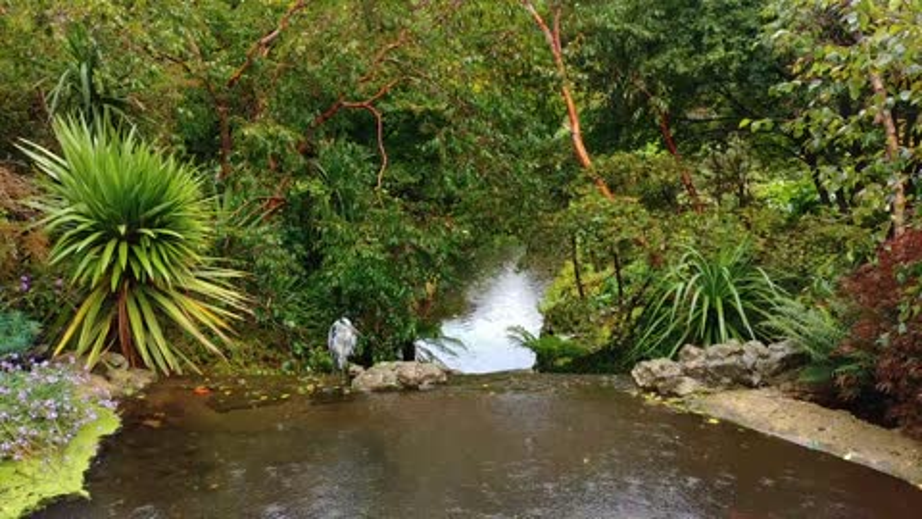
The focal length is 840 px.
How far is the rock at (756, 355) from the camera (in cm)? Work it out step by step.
Endpoints: (755, 340), (755, 368)
Real size ≈ 19.7 cm
Size in the image = 368 - 340 = 28 px
Distance = focal length × real size / size in the image = 840 × 19.7 / 28 = 591.0 cm
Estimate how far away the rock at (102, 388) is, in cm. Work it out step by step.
Endpoints: (84, 378), (116, 394)
Real size ≈ 24.8 cm
Size in the image = √((116 - 84)² + (394 - 378)²) = 36 px
Distance = focal length × real size / size in the image = 840 × 24.8 / 36 = 578.7 cm
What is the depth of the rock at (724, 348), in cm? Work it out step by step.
Endpoints: (706, 352), (743, 343)
Real size ≈ 27.9 cm
Size in the image = √((743 - 706)² + (352 - 343)²) = 38 px
Distance = focal length × real size / size in the image = 840 × 27.9 / 38 = 616.7 cm
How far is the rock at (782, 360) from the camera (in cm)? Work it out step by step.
Endpoints: (756, 370), (803, 349)
Real size ≈ 36.4 cm
Size in the image = √((803 - 756)² + (370 - 349)²) = 51 px
Distance = focal length × real size / size in the image = 840 × 36.4 / 51 = 599.5 cm
